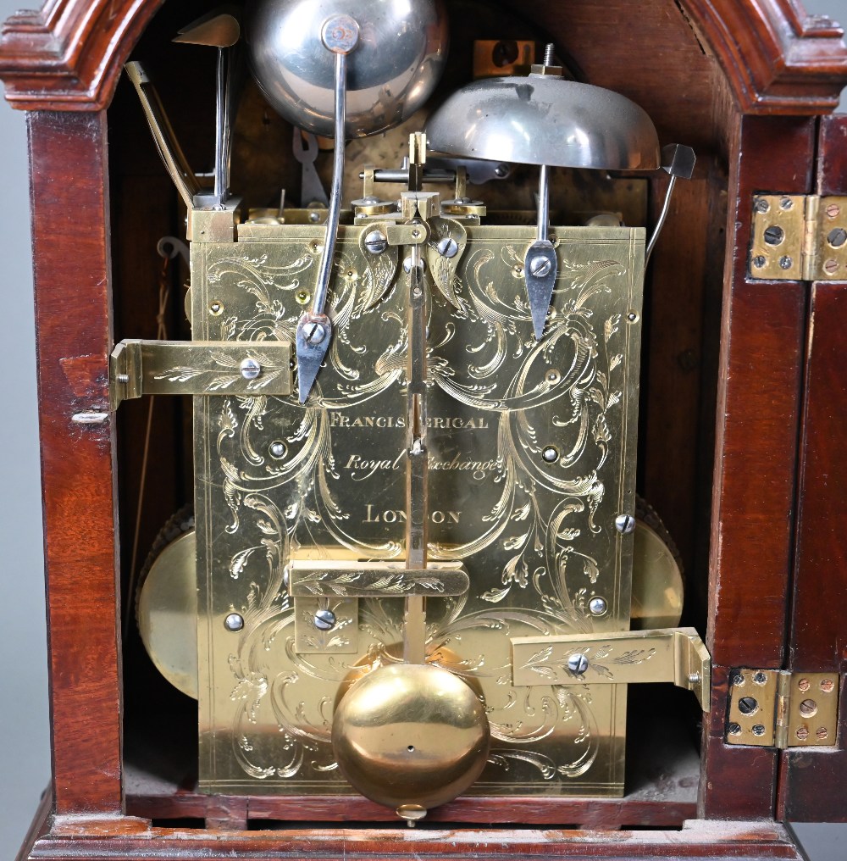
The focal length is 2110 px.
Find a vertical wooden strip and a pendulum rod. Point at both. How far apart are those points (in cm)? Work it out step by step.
Vertical wooden strip: at (74, 452), depth ≈ 71.9 cm
Pendulum rod: at (417, 463), depth ≈ 74.2 cm
Gap across the image ≈ 11.7 cm
Depth gap = 74.2 - 71.9 = 2.3 cm
Total distance = √(gap across the image² + depth gap²) = √(11.7² + 2.3²) = 11.9 cm
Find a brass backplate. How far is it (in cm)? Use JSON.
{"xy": [484, 494], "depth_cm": 75.7}
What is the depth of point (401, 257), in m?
0.740
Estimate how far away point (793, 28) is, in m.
0.687
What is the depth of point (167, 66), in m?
0.805
